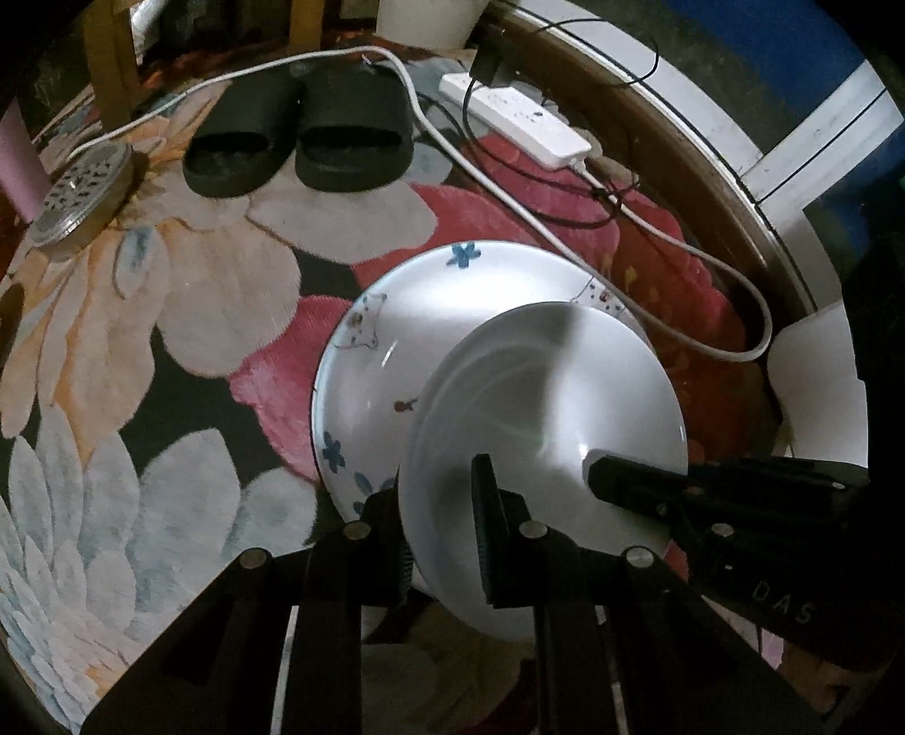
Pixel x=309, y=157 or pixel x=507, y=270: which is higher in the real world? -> Pixel x=507, y=270.
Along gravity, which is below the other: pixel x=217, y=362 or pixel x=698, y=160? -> Pixel x=217, y=362.
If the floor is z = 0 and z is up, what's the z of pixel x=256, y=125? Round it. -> ~4 cm.
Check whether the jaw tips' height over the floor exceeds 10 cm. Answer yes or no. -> No.
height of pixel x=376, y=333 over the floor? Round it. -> ~4 cm.
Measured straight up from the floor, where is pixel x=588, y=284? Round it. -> ~6 cm.
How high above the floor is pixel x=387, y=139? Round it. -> ~2 cm.
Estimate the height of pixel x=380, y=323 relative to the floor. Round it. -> ~4 cm.
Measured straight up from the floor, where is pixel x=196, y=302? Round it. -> ~0 cm.
